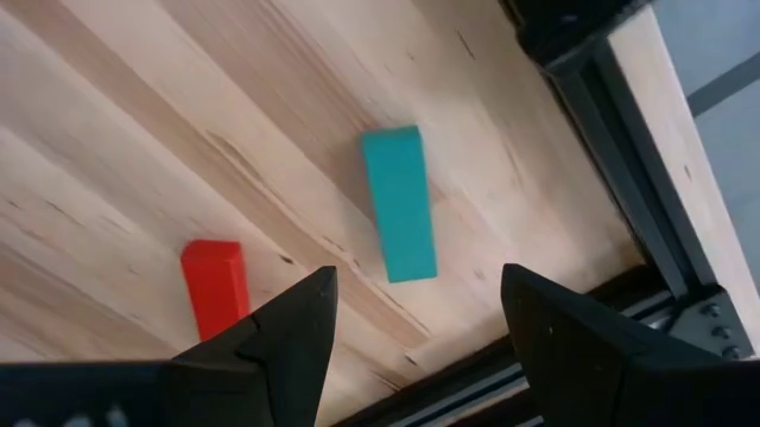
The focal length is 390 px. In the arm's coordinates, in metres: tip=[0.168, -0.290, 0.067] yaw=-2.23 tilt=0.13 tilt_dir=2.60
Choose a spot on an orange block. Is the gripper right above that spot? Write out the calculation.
Orange block: at (211, 259)
Spot straight below the gripper: (410, 191)
Error right in the picture ≈ -0.091 m
Error up in the picture ≈ -0.034 m
Picture right, in the arm's axes = (cos(yaw), sin(yaw)) = (cos(-2.23), sin(-2.23)) = (-0.612, -0.790)
Picture up, in the arm's axes = (-sin(yaw), cos(yaw)) = (0.790, -0.612)
Move = error right · picture right + error up · picture up = -0.091 · (-0.612, -0.790) + (-0.034) · (0.790, -0.612) = (0.029, 0.093) m
Goal = tip + move = (0.168, -0.290) + (0.029, 0.093) = (0.197, -0.197) m
Distance to move = √(0.029² + 0.093²) = 0.097 m
Lined up (within 0.02 m)? 0.097 ≥ 0.02, so no
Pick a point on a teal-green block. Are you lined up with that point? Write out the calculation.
Teal-green block: at (394, 155)
Spot straight below the gripper: (410, 191)
Error right in the picture ≈ -0.007 m
Error up in the picture ≈ 0.016 m
Picture right, in the arm's axes = (cos(yaw), sin(yaw)) = (cos(-2.23), sin(-2.23)) = (-0.612, -0.790)
Picture up, in the arm's axes = (-sin(yaw), cos(yaw)) = (0.790, -0.612)
Move = error right · picture right + error up · picture up = -0.007 · (-0.612, -0.790) + 0.016 · (0.790, -0.612) = (0.017, -0.004) m
Goal = tip + move = (0.168, -0.290) + (0.017, -0.004) = (0.185, -0.294) m
Distance to move = √(0.017² + (-0.004)²) = 0.017 m
Lined up (within 0.02 m)? 0.017 < 0.02, so yes
